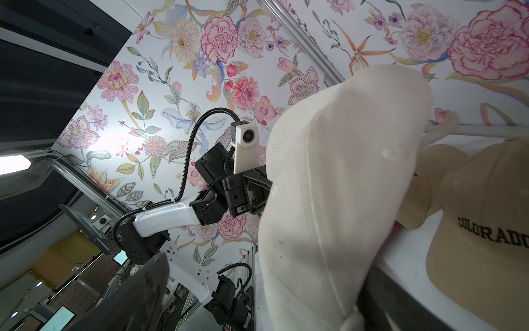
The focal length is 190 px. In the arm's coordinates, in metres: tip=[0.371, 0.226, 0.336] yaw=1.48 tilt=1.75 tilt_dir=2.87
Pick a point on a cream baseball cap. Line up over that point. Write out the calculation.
Cream baseball cap: pixel (478, 253)
Going straight down, the gripper lands at: (259, 264)
Error right in the image ≈ 0.146 m
Error up in the image ≈ 0.152 m
Image right, in the arm's axes = (cos(yaw), sin(yaw)) = (cos(1.48), sin(1.48)) = (0.091, 0.996)
Image up, in the arm's axes = (-sin(yaw), cos(yaw)) = (-0.996, 0.091)
Move = error right × image right + error up × image up = 0.146 × (0.091, 0.996) + 0.152 × (-0.996, 0.091) = (-0.138, 0.159) m
New position = tip + move = (0.371, 0.226) + (-0.138, 0.159) = (0.233, 0.385) m
Length of the move = √((-0.138)² + 0.159²) = 0.211 m
Already lined up (within 0.02 m)? 0.211 ≥ 0.02, so no
